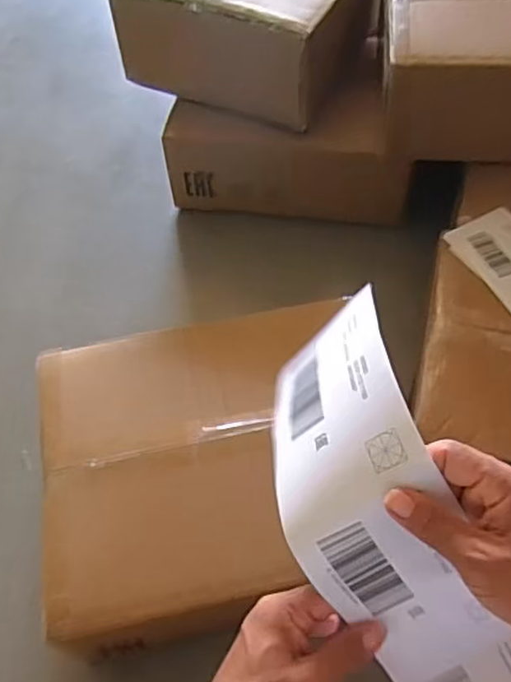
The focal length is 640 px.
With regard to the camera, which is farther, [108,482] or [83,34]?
[83,34]

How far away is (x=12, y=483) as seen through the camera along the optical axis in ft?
2.716

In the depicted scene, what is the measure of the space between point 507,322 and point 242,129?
504 mm

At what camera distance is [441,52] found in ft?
2.650

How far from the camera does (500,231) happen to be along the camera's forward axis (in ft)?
2.702

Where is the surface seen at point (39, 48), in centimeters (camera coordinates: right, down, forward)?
(-44.4, -60.0, 132.4)

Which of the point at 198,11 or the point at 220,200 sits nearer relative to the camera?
the point at 198,11

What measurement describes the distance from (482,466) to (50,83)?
47.40 inches

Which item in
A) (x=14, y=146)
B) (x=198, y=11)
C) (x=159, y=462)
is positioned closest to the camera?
(x=159, y=462)

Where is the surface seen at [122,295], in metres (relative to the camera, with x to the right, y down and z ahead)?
(-0.214, -0.072, 1.027)

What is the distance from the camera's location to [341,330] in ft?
1.476

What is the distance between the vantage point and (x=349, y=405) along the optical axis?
39.8 centimetres

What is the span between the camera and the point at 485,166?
3.044 ft

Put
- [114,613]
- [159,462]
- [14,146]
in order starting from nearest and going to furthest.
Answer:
[114,613]
[159,462]
[14,146]

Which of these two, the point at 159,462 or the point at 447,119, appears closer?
the point at 159,462

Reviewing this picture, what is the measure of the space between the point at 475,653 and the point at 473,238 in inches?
21.18

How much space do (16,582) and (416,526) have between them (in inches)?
22.58

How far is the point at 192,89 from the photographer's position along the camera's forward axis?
96.7cm

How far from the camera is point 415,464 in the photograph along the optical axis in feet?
1.188

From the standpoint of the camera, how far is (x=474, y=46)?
0.820 meters

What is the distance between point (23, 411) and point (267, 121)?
21.76 inches

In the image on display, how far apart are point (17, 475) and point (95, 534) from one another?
0.246 metres

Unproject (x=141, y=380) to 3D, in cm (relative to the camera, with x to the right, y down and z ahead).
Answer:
(-13.2, 4.6, 73.9)
